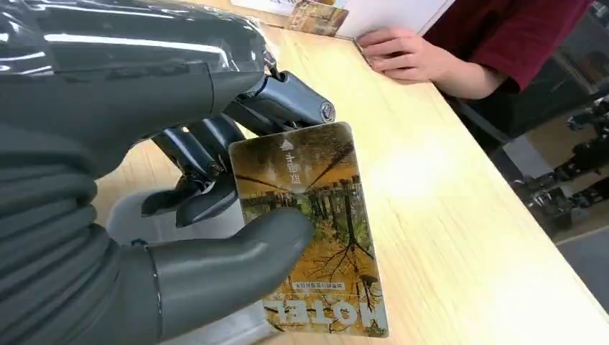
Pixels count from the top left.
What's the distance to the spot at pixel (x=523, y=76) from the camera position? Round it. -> That's 53 cm.
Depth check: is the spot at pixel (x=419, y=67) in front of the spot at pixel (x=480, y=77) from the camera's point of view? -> yep
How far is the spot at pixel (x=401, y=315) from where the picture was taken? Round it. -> Maybe 24 cm.
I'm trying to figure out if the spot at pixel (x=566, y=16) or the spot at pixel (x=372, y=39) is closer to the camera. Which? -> the spot at pixel (x=372, y=39)
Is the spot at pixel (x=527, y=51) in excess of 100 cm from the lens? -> nope
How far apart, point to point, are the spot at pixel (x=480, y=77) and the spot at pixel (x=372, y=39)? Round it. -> Somewhere around 25 cm.
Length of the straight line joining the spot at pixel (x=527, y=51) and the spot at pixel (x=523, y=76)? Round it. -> I get 4 cm.
